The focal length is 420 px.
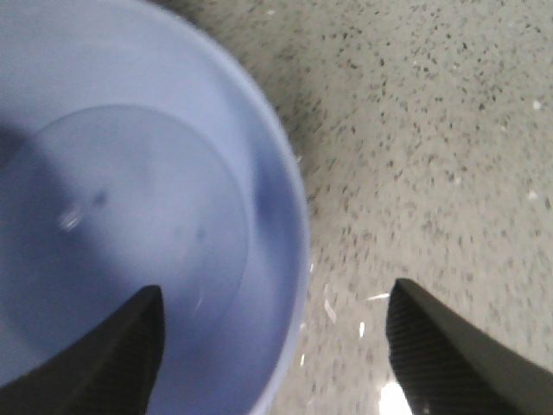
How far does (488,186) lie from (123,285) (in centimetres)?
16.5

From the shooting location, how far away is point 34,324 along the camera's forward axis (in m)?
0.170

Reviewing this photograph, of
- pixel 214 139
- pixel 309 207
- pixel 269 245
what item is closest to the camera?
pixel 269 245

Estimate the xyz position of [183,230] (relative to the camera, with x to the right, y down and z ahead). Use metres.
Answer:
(-0.040, 0.013, 0.177)

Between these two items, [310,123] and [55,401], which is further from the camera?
[310,123]

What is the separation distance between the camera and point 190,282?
0.570 feet

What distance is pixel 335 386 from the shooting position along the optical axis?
18.6 cm

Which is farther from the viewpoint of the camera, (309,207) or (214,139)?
(309,207)

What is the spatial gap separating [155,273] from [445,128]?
0.466ft

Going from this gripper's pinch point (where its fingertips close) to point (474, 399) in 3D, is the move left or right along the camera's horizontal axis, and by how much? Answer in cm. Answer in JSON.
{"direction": "right", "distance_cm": 3.0}

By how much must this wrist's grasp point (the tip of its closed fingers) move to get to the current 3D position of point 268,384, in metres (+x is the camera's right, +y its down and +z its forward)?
(-0.004, 0.018, -0.003)

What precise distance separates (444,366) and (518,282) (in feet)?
0.441

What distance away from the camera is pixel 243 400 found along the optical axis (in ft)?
0.400

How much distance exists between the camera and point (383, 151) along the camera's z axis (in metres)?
0.191

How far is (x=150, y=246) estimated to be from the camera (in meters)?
0.180

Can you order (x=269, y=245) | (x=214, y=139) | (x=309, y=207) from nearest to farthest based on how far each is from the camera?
(x=269, y=245) → (x=214, y=139) → (x=309, y=207)

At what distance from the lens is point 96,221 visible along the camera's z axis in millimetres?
180

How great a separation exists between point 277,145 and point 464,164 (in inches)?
4.35

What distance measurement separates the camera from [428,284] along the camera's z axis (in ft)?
0.619

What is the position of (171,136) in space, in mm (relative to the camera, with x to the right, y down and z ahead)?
(-45, -26, 175)

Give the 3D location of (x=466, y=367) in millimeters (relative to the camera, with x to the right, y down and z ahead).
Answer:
(32, 29, 74)

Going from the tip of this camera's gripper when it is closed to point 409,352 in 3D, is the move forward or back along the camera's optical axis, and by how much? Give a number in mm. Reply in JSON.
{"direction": "back", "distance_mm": 22}

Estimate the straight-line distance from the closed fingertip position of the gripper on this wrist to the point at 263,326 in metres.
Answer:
0.023

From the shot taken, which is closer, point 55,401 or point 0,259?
point 55,401

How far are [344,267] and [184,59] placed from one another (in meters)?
0.109

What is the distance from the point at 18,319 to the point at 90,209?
50 mm

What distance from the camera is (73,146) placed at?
17.4cm
